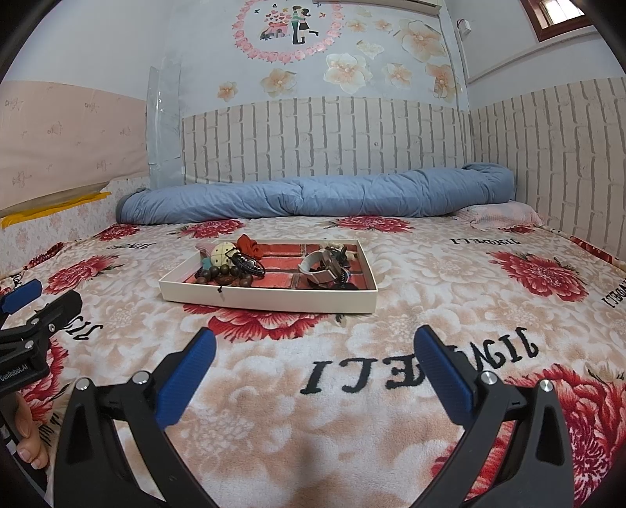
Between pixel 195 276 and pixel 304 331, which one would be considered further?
pixel 195 276

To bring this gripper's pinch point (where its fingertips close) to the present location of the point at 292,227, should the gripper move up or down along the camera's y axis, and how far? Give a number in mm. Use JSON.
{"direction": "up", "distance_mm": 132}

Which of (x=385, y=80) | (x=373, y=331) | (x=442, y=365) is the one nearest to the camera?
(x=442, y=365)

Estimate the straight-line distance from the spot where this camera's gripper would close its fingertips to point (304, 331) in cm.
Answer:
16.2

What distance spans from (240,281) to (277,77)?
133.1 cm

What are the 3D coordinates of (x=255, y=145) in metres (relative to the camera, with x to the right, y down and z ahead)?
(-0.338, -0.644, 1.274)

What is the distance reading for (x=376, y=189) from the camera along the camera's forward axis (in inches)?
36.50

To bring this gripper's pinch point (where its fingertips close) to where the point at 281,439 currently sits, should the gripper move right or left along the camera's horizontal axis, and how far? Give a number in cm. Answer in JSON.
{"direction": "left", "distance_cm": 2.5}

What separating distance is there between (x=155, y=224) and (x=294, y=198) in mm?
721

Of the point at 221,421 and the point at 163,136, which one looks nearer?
the point at 221,421

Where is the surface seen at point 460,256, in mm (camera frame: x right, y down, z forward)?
(340, 0, 486)

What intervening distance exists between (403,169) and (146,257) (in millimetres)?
1335

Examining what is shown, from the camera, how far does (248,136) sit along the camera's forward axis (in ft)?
4.112

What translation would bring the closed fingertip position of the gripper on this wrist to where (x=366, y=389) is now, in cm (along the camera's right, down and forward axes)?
(4.5, 8.2, 5.8)

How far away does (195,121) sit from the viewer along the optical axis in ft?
3.993

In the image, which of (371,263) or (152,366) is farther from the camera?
(371,263)

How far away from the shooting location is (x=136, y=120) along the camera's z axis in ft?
3.314

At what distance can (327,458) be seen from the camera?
0.122 meters

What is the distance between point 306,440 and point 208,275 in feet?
1.044

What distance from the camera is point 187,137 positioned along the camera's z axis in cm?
125.2

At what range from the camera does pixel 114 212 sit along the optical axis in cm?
95.9

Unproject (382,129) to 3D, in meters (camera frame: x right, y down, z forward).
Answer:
(0.393, -0.729, 1.210)

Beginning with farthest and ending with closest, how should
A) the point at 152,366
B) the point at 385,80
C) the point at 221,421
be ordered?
1. the point at 385,80
2. the point at 152,366
3. the point at 221,421

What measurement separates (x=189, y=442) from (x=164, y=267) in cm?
43.2

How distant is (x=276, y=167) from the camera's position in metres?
1.313

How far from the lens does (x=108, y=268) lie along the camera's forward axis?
45.6 cm

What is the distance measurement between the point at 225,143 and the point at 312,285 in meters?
1.256
